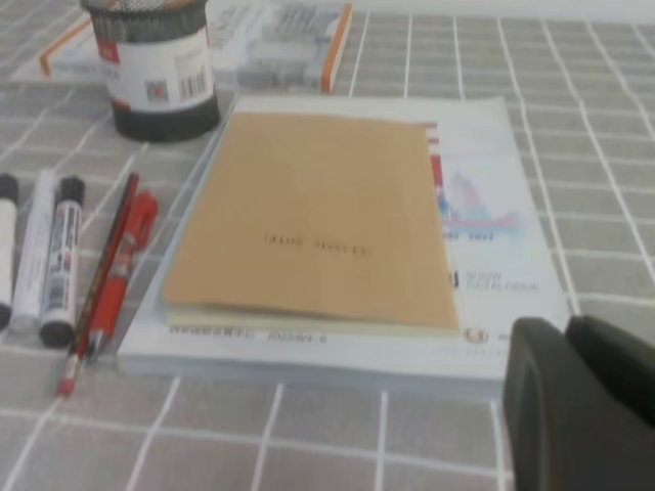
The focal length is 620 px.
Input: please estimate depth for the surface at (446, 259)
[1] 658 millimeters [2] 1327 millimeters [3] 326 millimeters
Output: 3
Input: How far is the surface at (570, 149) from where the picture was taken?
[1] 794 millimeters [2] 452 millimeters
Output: 2
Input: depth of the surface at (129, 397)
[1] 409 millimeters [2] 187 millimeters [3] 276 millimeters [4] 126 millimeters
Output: 3
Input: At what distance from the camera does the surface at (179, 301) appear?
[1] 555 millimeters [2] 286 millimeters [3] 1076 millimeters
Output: 2
